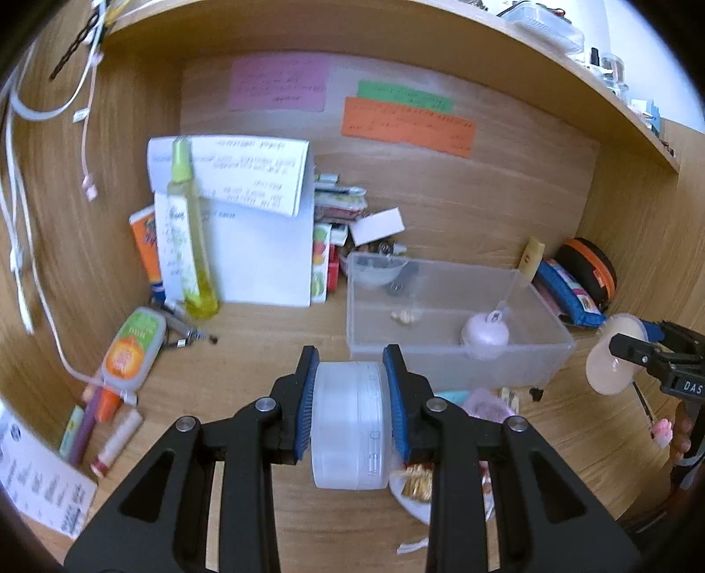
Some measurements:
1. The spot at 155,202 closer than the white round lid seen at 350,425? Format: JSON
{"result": false}
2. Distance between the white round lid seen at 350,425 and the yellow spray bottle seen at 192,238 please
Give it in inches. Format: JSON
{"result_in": 10.4}
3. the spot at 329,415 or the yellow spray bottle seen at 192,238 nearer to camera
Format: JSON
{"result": "spot at 329,415"}
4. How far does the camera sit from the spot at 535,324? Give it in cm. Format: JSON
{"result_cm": 30.1}
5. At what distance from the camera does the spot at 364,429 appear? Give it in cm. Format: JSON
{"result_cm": 8.3}
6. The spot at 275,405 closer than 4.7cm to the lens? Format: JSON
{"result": false}
